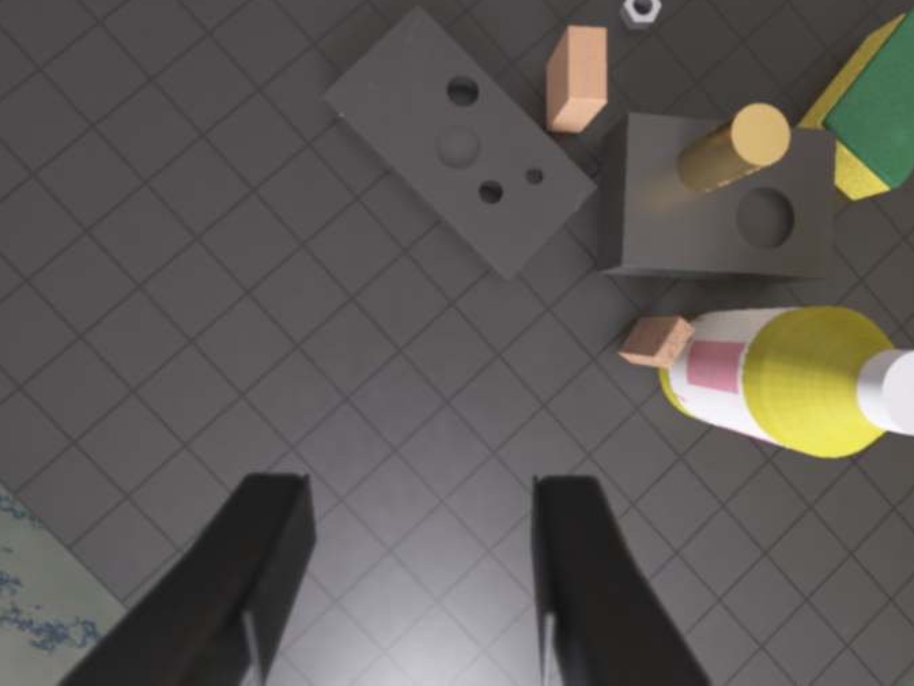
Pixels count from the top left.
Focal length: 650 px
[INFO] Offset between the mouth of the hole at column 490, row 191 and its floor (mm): 18 millimetres
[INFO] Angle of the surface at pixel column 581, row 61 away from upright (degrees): 90 degrees
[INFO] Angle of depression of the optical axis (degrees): 85 degrees
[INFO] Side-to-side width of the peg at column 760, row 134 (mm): 27 millimetres
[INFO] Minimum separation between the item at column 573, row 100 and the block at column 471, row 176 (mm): 9 millimetres
